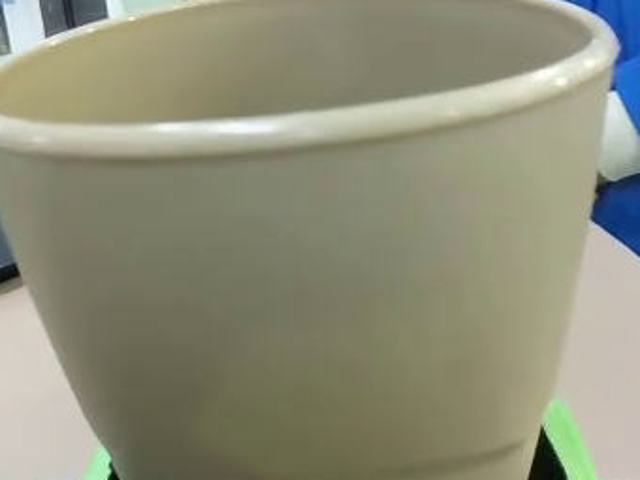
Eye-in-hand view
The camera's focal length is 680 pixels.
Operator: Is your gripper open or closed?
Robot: Hard to tell; mostly hidden
Operator: Give me the range from the camera to the cup seen at (296, 302). Reply in plain English.
Robot: It's roughly 5.9 cm from the lens.
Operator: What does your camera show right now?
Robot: A large beige cup-like container fills most of the view, with a pale surface behind it, bits of bright green at the bottom edges and something blue at the upper right.
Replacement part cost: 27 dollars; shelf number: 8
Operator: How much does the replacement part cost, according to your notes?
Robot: The replacement part costs 27 dollars.
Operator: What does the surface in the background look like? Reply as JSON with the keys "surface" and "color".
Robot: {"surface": "flat, plain surface", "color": "pale pinkish beige"}
